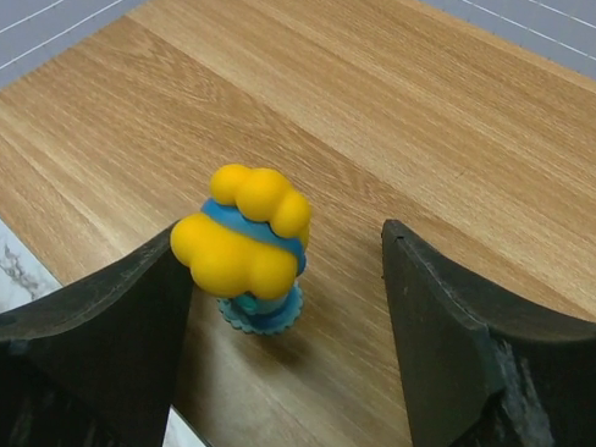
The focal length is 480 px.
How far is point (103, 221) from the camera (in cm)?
15.8
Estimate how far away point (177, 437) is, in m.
0.489
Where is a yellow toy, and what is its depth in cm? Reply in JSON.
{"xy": [243, 244], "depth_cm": 10.1}
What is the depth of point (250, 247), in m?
0.102
